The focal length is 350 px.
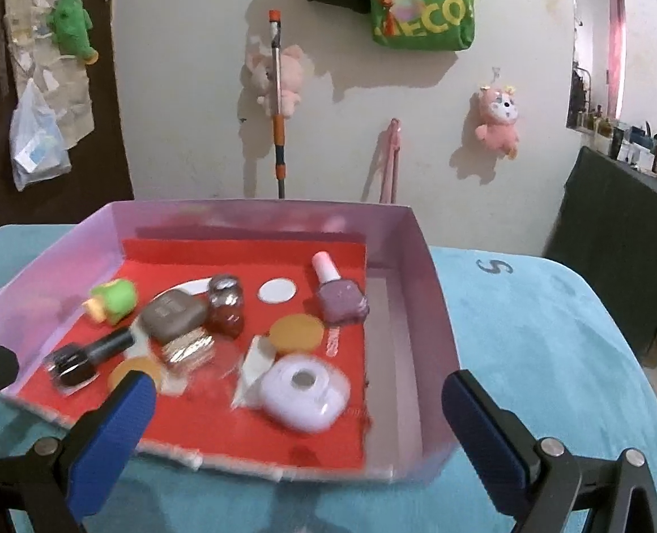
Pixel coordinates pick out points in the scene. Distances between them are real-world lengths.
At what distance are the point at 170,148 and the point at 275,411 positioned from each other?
4.242 ft

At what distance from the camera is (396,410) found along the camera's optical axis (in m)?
0.20

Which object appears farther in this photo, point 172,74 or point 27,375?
point 172,74

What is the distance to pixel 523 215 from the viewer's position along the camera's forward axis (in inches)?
48.62

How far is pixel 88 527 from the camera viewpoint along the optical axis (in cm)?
11.4

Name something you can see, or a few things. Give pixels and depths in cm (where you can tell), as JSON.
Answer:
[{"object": "black-capped bottle", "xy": [93, 354], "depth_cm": 20.4}, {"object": "brown compact", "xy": [175, 314], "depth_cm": 24.4}, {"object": "mauve nail polish bottle", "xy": [337, 297], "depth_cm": 26.3}, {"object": "lilac-walled tray", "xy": [416, 289], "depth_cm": 25.8}, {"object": "cluttered dark side table", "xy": [637, 232]}, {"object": "green-yellow toy", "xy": [113, 300], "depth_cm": 23.9}]

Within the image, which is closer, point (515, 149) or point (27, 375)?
point (27, 375)

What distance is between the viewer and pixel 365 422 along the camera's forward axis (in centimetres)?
19.3

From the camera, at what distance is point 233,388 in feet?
0.70

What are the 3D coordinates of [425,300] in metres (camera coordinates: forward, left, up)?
(0.226, -0.065, -0.023)

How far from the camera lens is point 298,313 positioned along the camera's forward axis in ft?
0.82

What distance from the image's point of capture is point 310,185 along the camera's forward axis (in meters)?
1.25

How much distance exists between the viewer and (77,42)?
0.68m

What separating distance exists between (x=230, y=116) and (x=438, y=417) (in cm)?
121.0

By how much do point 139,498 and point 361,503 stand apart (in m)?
0.12

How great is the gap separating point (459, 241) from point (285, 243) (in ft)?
3.79

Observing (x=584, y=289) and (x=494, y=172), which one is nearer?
(x=584, y=289)

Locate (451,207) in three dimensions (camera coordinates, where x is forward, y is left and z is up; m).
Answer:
(1.250, -0.470, 0.222)
